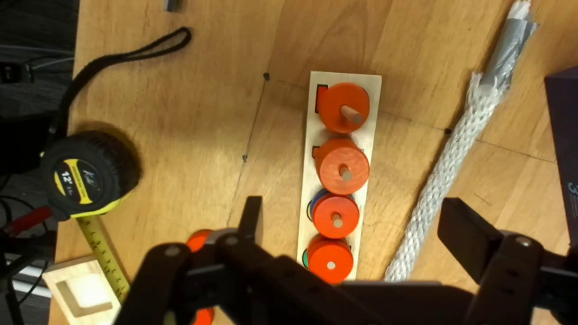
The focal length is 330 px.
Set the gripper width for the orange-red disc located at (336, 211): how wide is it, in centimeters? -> Around 3.6 cm across.
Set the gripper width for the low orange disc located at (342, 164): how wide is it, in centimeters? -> Around 3.6 cm across.
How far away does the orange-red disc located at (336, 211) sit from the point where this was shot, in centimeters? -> Depth: 25.1 cm.
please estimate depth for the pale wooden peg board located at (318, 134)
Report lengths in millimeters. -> The pale wooden peg board located at (318, 134) sits about 262 mm away.
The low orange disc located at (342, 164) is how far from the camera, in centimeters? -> 23.1 cm or so.
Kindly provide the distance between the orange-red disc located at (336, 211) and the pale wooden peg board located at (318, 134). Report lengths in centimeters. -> I'd say 6.2 cm.
